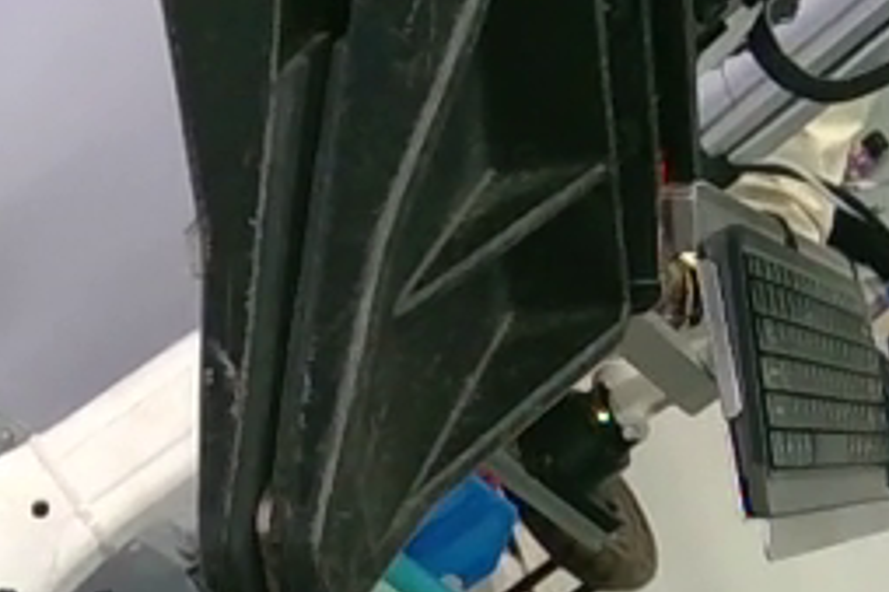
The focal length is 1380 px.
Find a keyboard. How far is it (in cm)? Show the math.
Pixel: (785, 306)
Endpoints: (777, 238), (822, 508)
Span in pixels = √((822 - 777)² + (508 - 238)²) = 274 px
Actual span ≈ 14.9 cm
Distance from the camera = focal length × actual span / span in pixels = 1380 × 14.9 / 274 = 75.0 cm
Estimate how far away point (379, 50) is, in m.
0.152
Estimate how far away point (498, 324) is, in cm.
18.8
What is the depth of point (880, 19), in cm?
67.4
